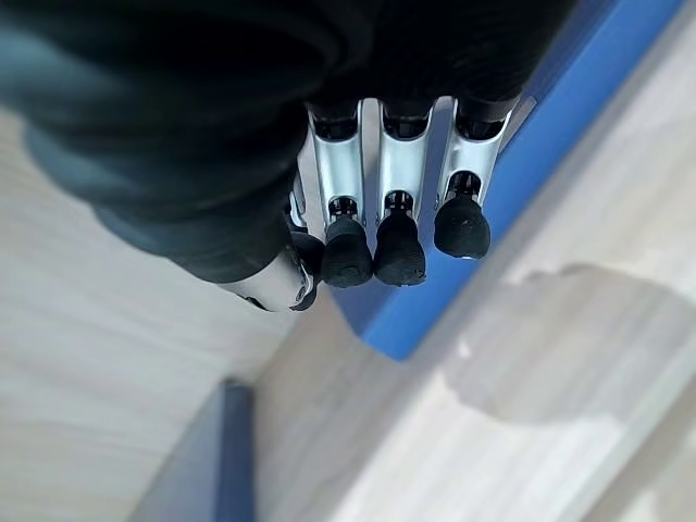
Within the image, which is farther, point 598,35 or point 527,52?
point 598,35

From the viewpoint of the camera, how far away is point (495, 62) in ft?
0.225

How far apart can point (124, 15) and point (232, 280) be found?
5.2 centimetres

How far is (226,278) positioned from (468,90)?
0.069 m

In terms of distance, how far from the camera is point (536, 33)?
0.062 meters

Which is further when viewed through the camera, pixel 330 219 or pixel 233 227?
pixel 330 219

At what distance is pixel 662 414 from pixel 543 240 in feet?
0.338

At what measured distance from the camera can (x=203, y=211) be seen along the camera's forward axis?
55 mm

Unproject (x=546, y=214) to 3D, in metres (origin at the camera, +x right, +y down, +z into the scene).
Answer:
(0.131, -0.039, 0.211)

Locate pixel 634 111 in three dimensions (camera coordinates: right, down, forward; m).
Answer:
(0.178, -0.098, 0.201)

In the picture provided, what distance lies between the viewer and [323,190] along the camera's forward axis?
0.410ft

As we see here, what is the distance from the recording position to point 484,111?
9.6cm

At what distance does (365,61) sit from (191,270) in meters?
0.054

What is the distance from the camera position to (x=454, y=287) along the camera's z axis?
0.227 m

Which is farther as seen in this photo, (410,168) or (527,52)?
(410,168)

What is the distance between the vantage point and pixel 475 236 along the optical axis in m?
0.112

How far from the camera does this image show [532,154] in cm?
21.1
